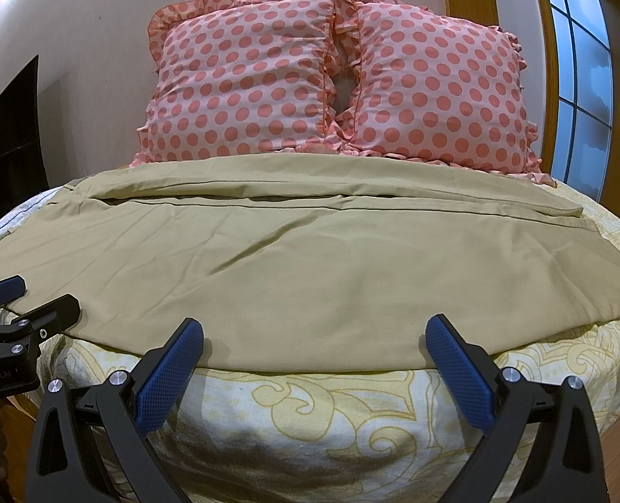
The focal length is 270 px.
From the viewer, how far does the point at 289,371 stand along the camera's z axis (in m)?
0.10

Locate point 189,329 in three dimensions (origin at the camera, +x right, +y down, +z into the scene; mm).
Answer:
(-49, 32, 99)

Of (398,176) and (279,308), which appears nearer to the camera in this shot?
(279,308)

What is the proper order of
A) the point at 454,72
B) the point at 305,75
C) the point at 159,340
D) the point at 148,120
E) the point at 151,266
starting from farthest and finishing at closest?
the point at 148,120
the point at 305,75
the point at 454,72
the point at 151,266
the point at 159,340

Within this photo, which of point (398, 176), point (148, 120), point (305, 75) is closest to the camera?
point (398, 176)

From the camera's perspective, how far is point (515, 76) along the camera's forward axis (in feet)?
1.12

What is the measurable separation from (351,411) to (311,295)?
0.07 metres

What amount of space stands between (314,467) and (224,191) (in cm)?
26.5

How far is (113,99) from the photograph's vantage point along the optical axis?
21.77 inches

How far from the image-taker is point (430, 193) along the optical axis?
26.6 centimetres

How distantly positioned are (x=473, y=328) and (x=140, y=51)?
0.91 meters

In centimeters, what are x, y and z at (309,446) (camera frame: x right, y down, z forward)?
(0.0, 6.7, 7.4)

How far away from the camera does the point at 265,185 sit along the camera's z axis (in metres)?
0.27

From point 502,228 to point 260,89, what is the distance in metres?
0.47

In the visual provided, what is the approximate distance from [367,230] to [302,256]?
2.39 inches

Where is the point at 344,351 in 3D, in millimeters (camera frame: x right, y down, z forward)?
(15, 42, 107)

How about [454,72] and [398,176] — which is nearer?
[398,176]

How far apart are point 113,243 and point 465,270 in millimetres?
276

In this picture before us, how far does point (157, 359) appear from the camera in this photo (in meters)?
0.08

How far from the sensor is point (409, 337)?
0.11 m

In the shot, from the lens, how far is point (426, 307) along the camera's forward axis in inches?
5.04

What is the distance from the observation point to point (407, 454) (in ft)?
0.23
